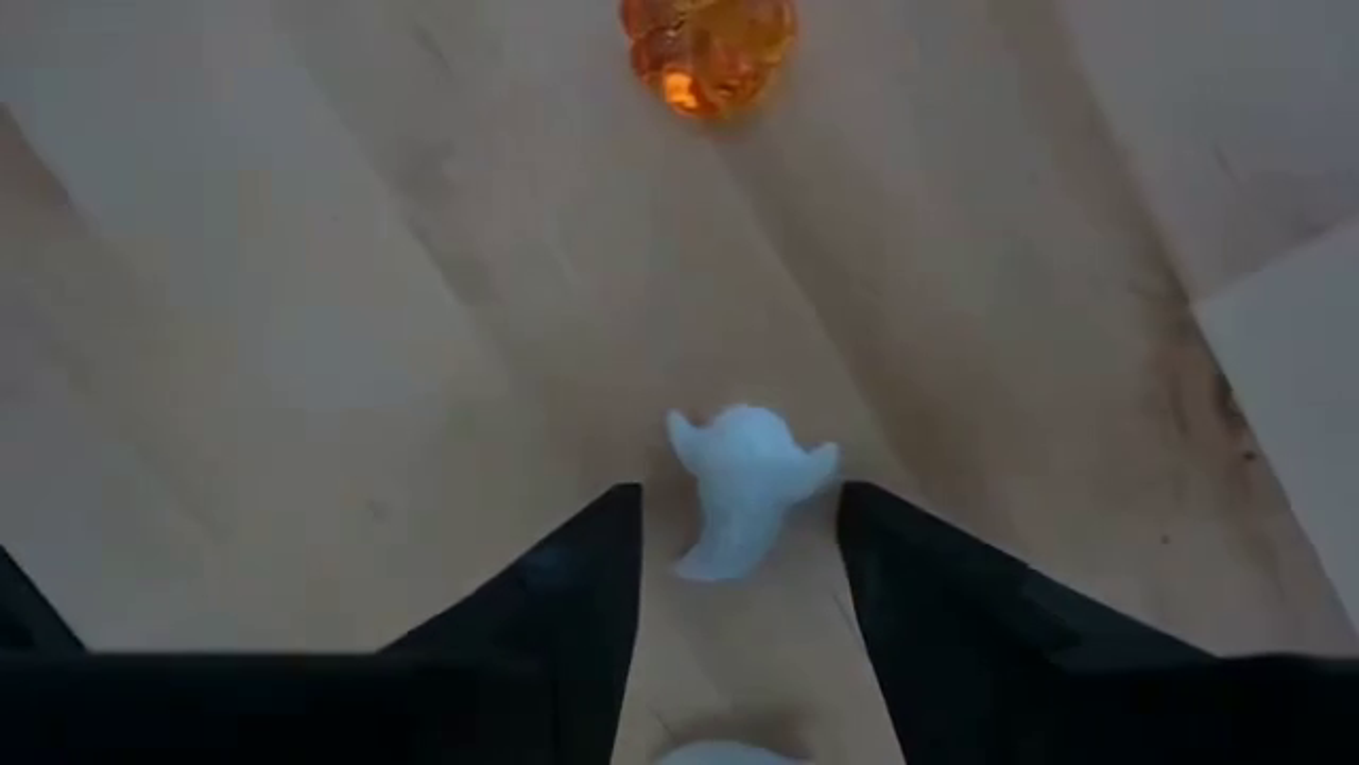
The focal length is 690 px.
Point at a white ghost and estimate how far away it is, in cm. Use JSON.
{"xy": [744, 489], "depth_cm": 10.3}
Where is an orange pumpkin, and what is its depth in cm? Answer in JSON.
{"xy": [710, 49], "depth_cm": 8.5}
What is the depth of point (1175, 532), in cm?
9.8
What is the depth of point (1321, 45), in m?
0.08
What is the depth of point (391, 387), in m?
0.10
